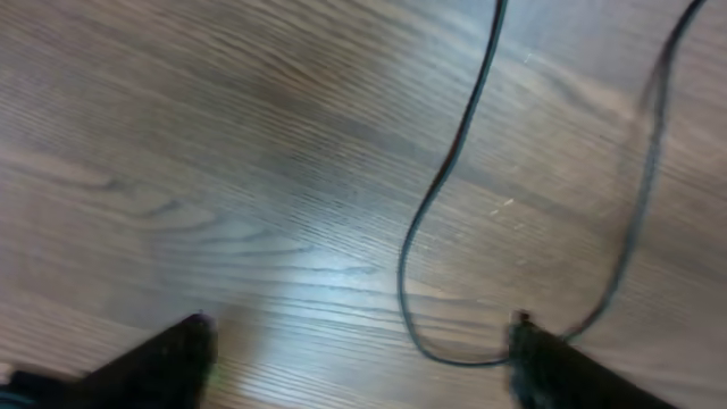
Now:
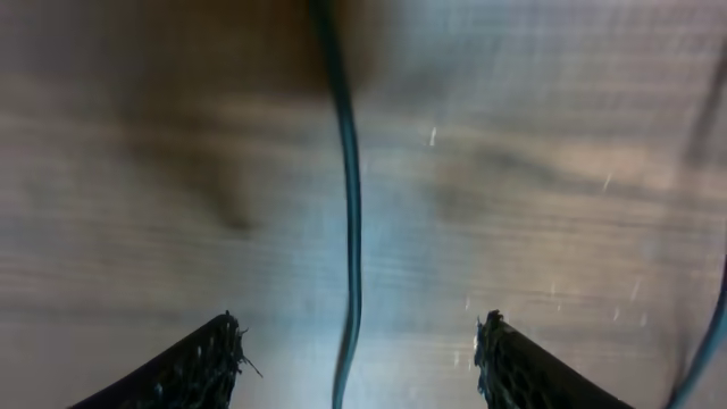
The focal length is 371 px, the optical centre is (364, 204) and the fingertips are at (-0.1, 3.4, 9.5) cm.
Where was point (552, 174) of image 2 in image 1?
[576, 95]
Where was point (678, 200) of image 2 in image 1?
[632, 130]
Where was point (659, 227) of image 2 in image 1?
[620, 145]
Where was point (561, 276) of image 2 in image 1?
[566, 165]
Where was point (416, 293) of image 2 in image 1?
[490, 154]
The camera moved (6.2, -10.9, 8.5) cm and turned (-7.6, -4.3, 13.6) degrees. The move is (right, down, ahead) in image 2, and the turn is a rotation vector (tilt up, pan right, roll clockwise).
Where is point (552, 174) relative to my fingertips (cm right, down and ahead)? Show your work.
In image 1: (576, 95)
Lens distortion: small
With the camera's turn undone = (576, 95) rotated by (7.6, 4.3, -13.6) degrees = (587, -24)
Disparity in y = -24 - 174 = -198 px
Pixels from centre = -24 - 204 = -228 px
Depth = (focal length * move down - pixels from centre * move ahead) / disparity = (371 * (-10.9) - (-228) * 8.5) / (-198) = (-4043.9 - (-1938)) / (-198) = -2105.9 / (-198) = 10.6 cm
Right of the camera = (x - centre x) * depth / focal length = (552 - 364) * 10.6 / 371 = 5.4 cm
Down from the camera = (y - centre y) * depth / focal length = (174 - 204) * 10.6 / 371 = -0.9 cm
From the fingertips = (right, down, depth) - fingertips = (5.4, -0.9, 10.6) - (-0.1, 3.4, 9.5) = (5.5, -4.3, 1.1) cm
Is that point where the fingertips would close? no
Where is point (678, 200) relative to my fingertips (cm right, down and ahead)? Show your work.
In image 1: (632, 130)
Lens distortion: small
With the camera's turn undone = (632, 130) rotated by (7.6, 4.3, -13.6) degrees = (657, -1)
Disparity in y = -1 - 200 = -201 px
Pixels from centre = -1 - 204 = -205 px
Depth = (focal length * move down - pixels from centre * move ahead) / disparity = (371 * (-10.9) - (-205) * 8.5) / (-201) = (-4043.9 - (-1742.5)) / (-201) = -2301.4 / (-201) = 11.4 cm
Right of the camera ~ 9.8 cm
Down from the camera ~ -0.1 cm
From the fingertips = (right, down, depth) - fingertips = (9.8, -0.1, 11.4) - (-0.1, 3.4, 9.5) = (9.9, -3.5, 1.9) cm
Is that point where the fingertips would close? no
